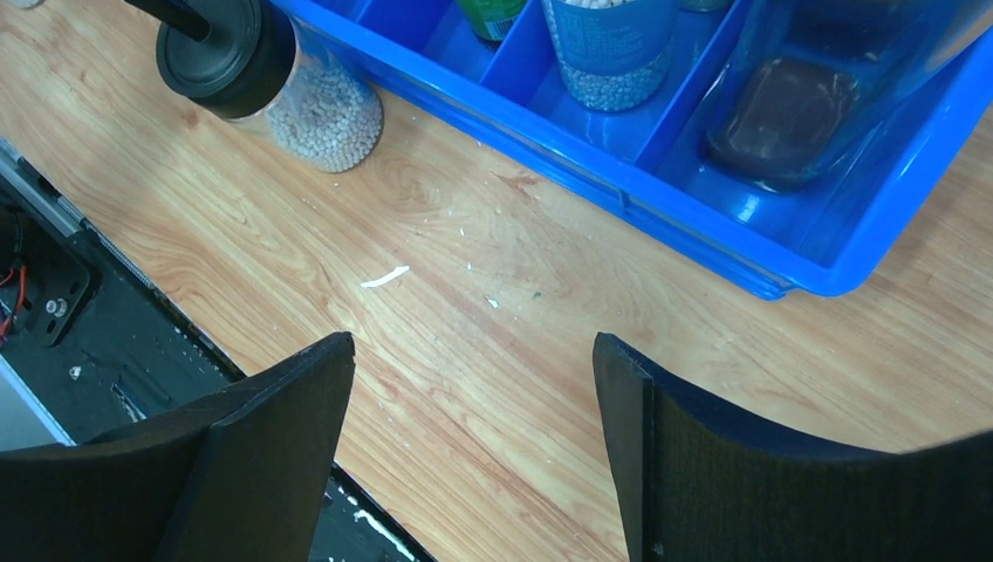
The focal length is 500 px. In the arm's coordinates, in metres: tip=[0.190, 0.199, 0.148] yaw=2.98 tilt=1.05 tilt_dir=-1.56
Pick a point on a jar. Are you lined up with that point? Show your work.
Jar: at (264, 75)
Spot straight below the gripper: (551, 351)
Error right in the image ≈ -0.115 m
Error up in the image ≈ 0.125 m
Image right, in the arm's axes = (cos(yaw), sin(yaw)) = (cos(2.98), sin(2.98)) = (-0.987, 0.161)
Image up, in the arm's axes = (-sin(yaw), cos(yaw)) = (-0.161, -0.987)
Move = error right × image right + error up × image up = -0.115 × (-0.987, 0.161) + 0.125 × (-0.161, -0.987) = (0.093, -0.142) m
Target = tip + move = (0.190, 0.199) + (0.093, -0.142) = (0.283, 0.057) m
Distance to move = √(0.093² + (-0.142)²) = 0.170 m
Lined up (within 0.02 m)? 0.170 ≥ 0.02, so no
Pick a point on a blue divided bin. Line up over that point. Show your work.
Blue divided bin: at (791, 225)
Spot straight below the gripper: (551, 351)
Error right in the image ≈ 0.121 m
Error up in the image ≈ 0.060 m
Image right, in the arm's axes = (cos(yaw), sin(yaw)) = (cos(2.98), sin(2.98)) = (-0.987, 0.161)
Image up, in the arm's axes = (-sin(yaw), cos(yaw)) = (-0.161, -0.987)
Move = error right × image right + error up × image up = 0.121 × (-0.987, 0.161) + 0.060 × (-0.161, -0.987) = (-0.129, -0.040) m
Target = tip + move = (0.190, 0.199) + (-0.129, -0.040) = (0.061, 0.159) m
Distance to move = √((-0.129)² + (-0.040)²) = 0.135 m
Lined up before moving (within 0.02 m)? 0.135 ≥ 0.02, so no
